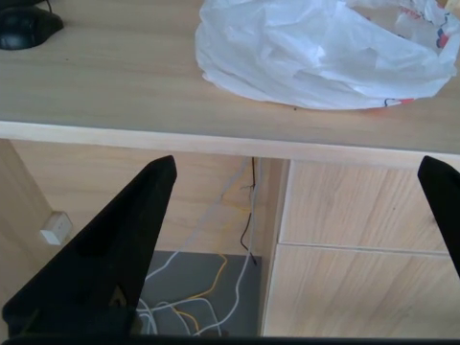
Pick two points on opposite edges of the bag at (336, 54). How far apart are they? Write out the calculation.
Real size ≈ 26.2 cm
Opposite edges: (196, 54), (456, 54)
Size in the image = 456 − 196 = 260 px
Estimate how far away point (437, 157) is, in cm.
27.9
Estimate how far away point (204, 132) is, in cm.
27.0
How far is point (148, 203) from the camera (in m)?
0.097
